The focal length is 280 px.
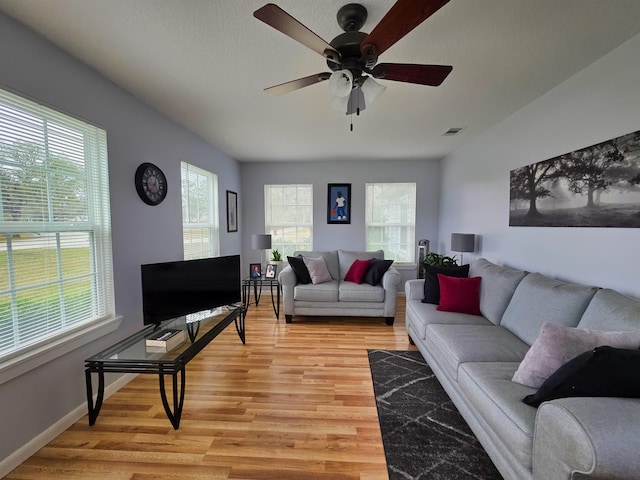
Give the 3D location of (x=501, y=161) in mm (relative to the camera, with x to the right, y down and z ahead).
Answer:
(2052, -888, 3162)

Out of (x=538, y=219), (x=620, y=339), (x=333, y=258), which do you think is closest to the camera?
(x=620, y=339)

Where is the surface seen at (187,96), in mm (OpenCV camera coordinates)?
(-1175, -1273, 2480)

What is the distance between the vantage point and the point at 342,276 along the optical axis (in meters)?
4.37

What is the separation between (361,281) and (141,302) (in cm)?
263

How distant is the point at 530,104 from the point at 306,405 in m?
3.33

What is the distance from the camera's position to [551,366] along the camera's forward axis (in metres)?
1.40

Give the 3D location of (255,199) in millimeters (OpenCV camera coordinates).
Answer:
(-1223, -768, 5301)

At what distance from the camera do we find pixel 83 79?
2.00 m

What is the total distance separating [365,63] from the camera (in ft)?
4.92

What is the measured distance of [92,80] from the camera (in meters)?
2.07

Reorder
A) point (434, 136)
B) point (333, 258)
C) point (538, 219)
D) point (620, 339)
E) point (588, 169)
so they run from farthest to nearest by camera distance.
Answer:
point (333, 258), point (434, 136), point (538, 219), point (588, 169), point (620, 339)

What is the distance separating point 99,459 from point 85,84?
8.05 ft

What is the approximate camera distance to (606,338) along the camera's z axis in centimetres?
132

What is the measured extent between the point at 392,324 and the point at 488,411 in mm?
2344

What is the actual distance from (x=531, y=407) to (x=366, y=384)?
4.26ft

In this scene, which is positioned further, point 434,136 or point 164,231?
point 434,136

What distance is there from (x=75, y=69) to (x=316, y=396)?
9.64ft

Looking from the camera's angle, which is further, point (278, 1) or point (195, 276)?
point (195, 276)

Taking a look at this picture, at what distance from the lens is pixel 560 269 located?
234 cm

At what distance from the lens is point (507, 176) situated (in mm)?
3039

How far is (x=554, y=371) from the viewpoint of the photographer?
1.39m
